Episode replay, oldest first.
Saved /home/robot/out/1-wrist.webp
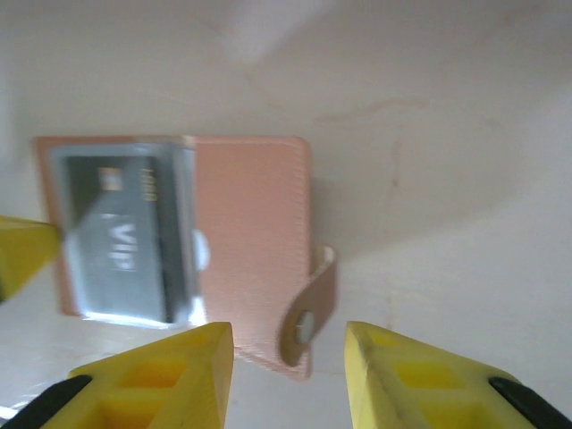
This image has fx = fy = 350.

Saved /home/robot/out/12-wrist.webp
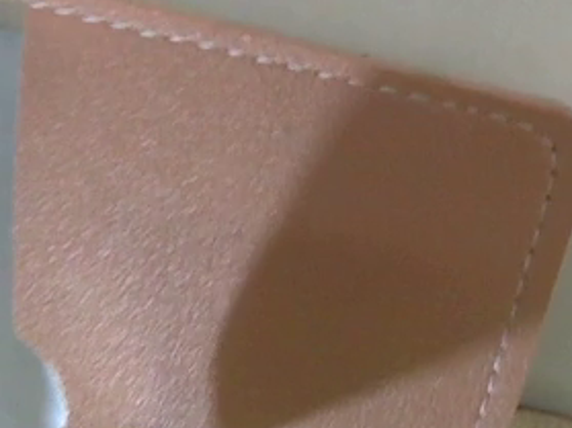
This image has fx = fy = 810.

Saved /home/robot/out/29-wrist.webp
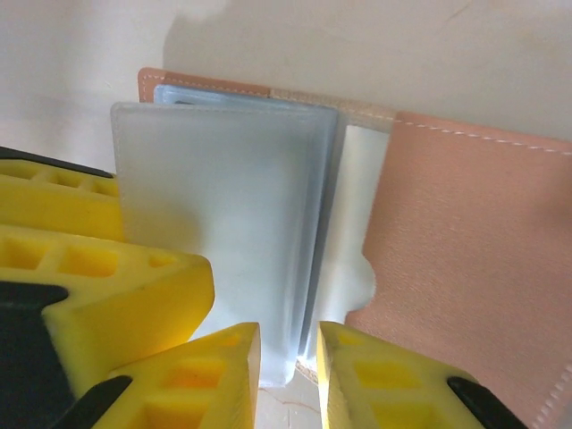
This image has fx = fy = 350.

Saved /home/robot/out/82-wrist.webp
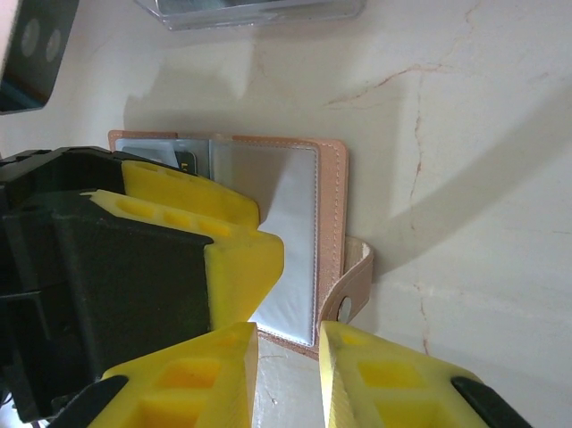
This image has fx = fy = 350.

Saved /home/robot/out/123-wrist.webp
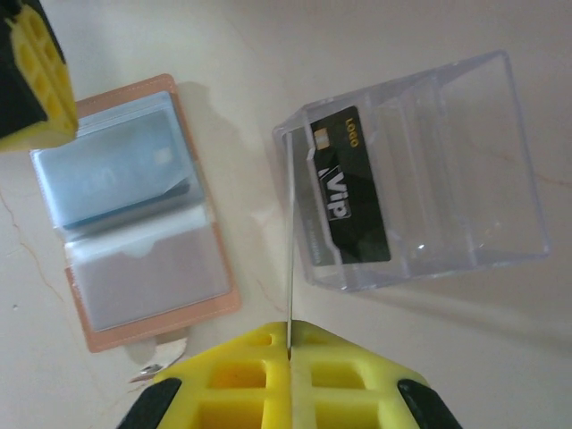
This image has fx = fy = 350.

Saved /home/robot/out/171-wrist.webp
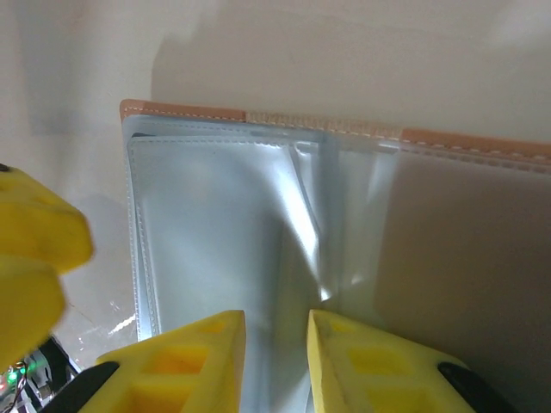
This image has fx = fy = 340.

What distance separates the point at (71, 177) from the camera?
About 0.178 metres
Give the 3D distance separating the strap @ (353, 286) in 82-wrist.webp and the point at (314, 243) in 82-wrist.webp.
About 0.035 metres
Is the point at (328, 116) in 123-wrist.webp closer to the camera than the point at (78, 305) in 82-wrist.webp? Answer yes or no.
No
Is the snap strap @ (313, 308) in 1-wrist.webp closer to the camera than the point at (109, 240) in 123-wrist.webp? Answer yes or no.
Yes
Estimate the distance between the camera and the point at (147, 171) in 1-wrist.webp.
About 0.165 metres
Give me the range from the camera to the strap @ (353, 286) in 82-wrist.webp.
About 0.127 metres
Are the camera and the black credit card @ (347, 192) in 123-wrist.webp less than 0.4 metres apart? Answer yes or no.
Yes
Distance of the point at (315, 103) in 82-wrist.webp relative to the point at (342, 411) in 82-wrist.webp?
About 0.115 metres
